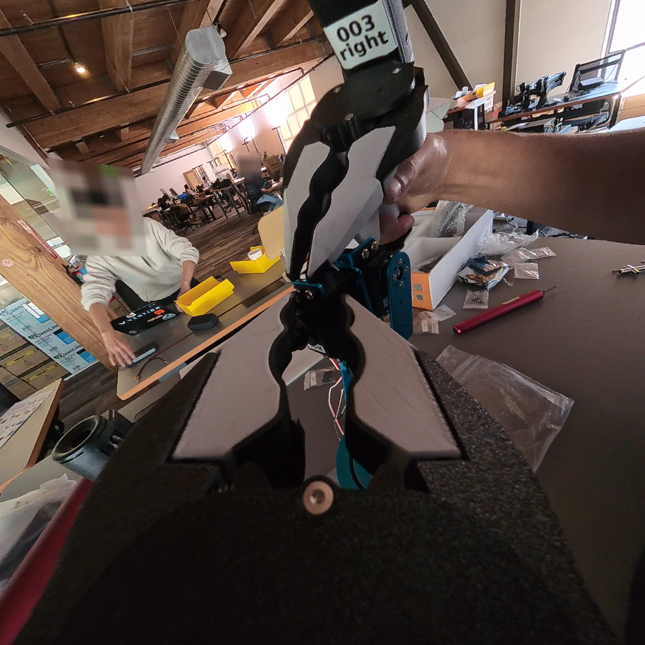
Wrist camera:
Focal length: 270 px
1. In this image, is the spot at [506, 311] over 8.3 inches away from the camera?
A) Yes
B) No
A
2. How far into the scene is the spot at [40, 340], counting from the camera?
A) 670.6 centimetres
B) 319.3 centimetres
B
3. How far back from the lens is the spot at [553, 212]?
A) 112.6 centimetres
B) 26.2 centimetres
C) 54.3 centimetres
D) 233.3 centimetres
B
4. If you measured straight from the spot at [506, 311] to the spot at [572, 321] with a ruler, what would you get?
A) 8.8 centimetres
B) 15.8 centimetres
A
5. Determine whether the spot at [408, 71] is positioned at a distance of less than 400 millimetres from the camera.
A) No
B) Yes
B
